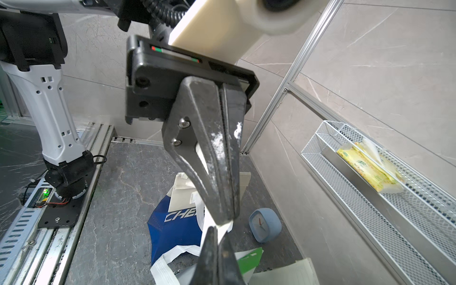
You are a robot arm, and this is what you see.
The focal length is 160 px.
<question>How far does the blue clock seen at (265,223) lie from the point of view of this shot? Use a full sentence.</question>
<answer>The camera sees the blue clock seen at (265,223) at a depth of 54.1 centimeters.</answer>
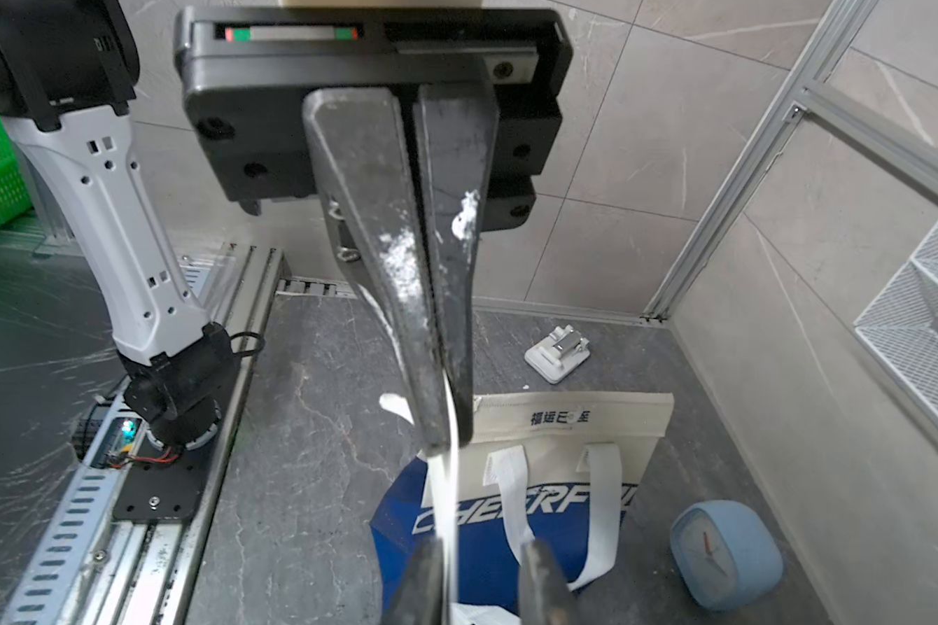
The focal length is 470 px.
<question>How far does the blue clock seen at (730,562) lie from the point of view of this shot? Use a full sentence.</question>
<answer>The camera sees the blue clock seen at (730,562) at a depth of 48.5 centimeters.</answer>
